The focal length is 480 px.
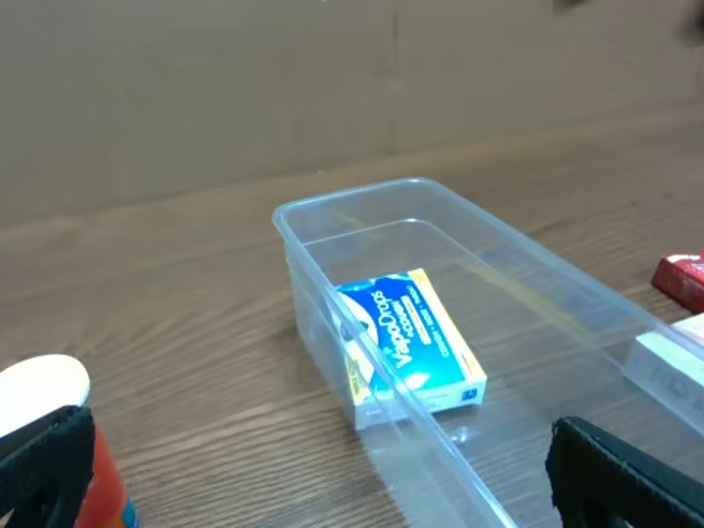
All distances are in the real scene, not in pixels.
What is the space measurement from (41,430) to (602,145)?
0.778 metres

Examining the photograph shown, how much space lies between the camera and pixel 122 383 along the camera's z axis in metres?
0.323

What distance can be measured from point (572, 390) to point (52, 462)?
1.036 ft

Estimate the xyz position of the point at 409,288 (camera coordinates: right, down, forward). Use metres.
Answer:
(0.041, 0.018, 0.349)

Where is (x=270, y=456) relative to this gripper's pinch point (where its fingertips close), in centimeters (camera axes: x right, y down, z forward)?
(-4.1, 8.0, 18.3)

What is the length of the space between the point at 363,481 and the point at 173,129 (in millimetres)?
450

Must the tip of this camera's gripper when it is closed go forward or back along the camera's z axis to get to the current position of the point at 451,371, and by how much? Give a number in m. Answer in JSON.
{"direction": "forward", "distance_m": 0.193}

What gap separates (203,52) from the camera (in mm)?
519

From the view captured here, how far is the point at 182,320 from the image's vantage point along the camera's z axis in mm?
380

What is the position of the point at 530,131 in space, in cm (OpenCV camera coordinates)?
(27.9, -20.9, 76.9)

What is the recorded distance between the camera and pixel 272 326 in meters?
0.376

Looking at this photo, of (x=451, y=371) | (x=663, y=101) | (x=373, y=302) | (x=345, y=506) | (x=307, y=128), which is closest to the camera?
(x=345, y=506)

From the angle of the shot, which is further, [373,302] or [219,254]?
[219,254]

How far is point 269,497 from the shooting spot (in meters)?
0.257

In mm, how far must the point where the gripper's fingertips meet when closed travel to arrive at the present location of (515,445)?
230

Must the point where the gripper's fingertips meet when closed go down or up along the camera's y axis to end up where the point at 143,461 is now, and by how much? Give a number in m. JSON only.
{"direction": "down", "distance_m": 0.083}

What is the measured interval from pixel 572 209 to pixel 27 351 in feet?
1.795

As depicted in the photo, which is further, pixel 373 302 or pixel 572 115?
pixel 572 115

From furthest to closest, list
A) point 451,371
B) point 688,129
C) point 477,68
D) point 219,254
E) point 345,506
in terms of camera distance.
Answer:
point 688,129 > point 477,68 > point 219,254 > point 451,371 > point 345,506

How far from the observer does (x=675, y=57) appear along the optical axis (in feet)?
2.718

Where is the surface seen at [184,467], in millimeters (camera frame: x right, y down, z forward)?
(-98, 119, 270)

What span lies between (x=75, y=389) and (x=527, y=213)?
48.8cm

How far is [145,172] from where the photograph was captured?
556 mm

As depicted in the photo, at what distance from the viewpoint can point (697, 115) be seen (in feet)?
2.703

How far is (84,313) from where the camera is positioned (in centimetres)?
38.7

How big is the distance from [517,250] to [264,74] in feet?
1.276

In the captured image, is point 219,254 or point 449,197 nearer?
point 449,197
